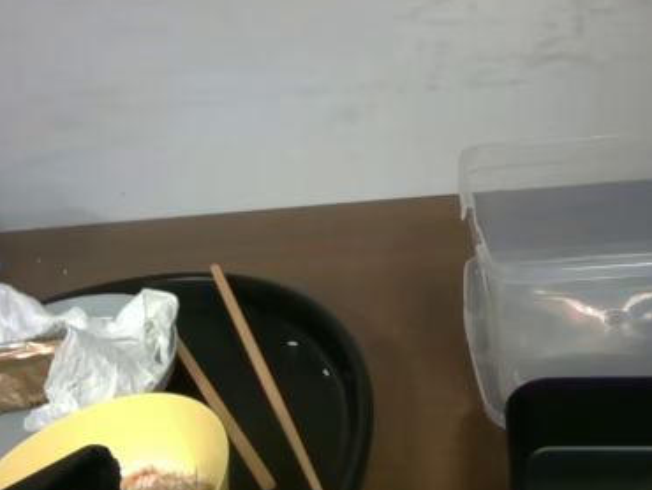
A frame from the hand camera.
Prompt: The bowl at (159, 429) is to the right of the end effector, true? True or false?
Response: False

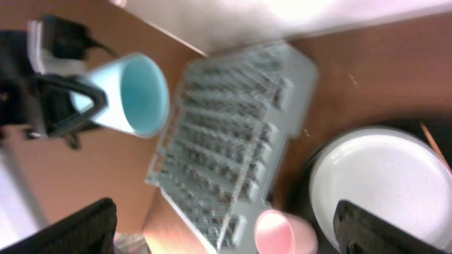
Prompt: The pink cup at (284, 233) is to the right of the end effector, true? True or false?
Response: True

